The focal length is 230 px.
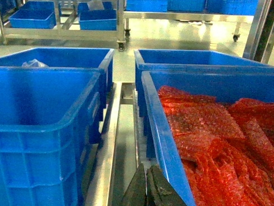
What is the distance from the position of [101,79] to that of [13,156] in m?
0.338

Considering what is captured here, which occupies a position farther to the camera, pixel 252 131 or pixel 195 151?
pixel 252 131

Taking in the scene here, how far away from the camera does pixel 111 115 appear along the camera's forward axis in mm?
687

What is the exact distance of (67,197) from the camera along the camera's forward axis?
0.288m

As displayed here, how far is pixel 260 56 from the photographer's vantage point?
840 mm

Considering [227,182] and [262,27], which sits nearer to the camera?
[227,182]

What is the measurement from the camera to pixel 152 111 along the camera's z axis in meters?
0.304

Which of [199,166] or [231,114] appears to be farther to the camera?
[231,114]

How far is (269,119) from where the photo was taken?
0.497 metres

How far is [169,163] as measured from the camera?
201mm

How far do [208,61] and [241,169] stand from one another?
775 millimetres

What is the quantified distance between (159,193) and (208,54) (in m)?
1.021

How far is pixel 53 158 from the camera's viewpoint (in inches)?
9.98

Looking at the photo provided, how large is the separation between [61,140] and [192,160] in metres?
0.211

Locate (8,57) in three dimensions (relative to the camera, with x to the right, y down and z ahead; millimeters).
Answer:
(-430, -152, 748)

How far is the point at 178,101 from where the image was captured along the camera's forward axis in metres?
0.526

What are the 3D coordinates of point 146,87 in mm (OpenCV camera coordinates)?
(17, -28, 418)
